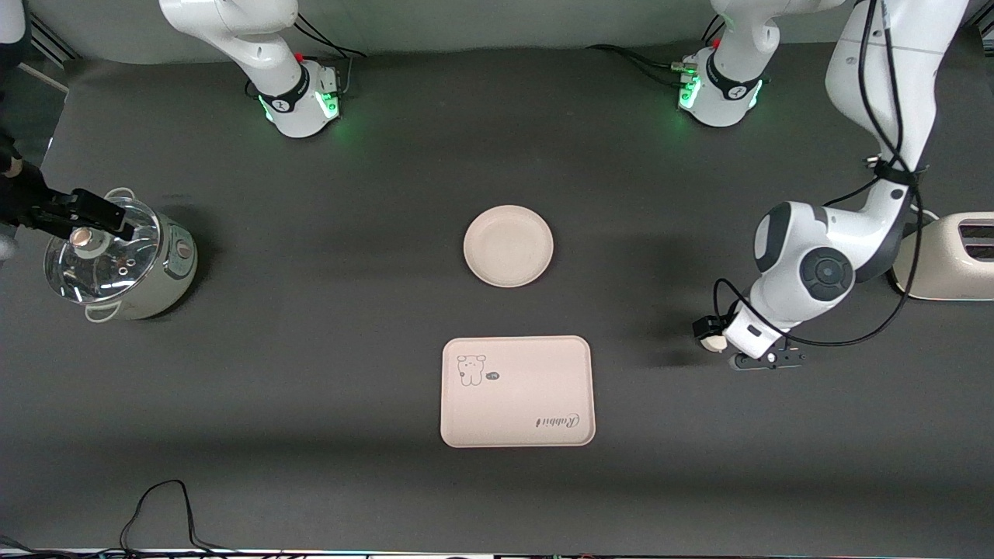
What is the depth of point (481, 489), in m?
0.969
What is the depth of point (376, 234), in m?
1.166
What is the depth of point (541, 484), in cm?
96.6
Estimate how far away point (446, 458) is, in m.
0.990
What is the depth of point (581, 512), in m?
0.948
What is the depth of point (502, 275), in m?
1.115
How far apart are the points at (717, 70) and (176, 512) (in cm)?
143.5
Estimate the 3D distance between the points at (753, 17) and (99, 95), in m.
1.593
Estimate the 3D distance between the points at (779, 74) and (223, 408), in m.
1.515
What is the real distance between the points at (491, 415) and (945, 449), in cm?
85.6
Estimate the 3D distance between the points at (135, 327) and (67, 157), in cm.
54.0
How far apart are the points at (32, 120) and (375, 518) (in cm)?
266.9
